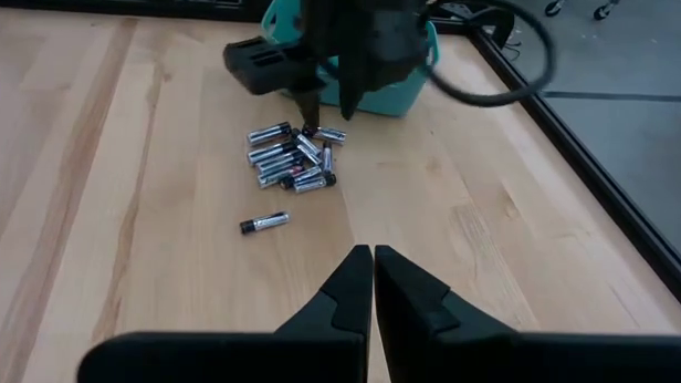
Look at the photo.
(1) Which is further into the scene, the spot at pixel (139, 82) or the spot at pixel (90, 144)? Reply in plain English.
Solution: The spot at pixel (139, 82) is deeper.
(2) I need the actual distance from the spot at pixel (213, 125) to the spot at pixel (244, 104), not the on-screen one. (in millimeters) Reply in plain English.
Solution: Around 52 mm.
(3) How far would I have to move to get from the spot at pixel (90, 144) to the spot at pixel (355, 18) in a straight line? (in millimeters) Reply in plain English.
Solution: That's roughly 285 mm.
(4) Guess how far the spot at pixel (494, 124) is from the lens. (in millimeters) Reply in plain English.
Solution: It's 481 mm away.
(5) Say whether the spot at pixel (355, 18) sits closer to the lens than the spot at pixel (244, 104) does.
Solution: yep
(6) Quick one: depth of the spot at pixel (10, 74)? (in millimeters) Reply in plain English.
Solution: That's 398 mm.
